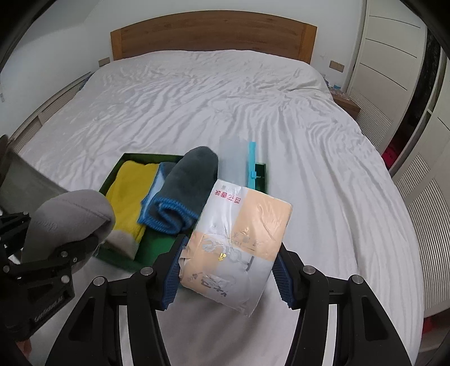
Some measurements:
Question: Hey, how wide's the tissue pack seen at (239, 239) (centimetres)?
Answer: 4.9

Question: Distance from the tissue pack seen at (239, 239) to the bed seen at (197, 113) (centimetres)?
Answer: 40.4

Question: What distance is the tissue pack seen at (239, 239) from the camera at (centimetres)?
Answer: 9.3

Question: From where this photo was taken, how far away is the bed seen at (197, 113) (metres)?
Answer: 0.416

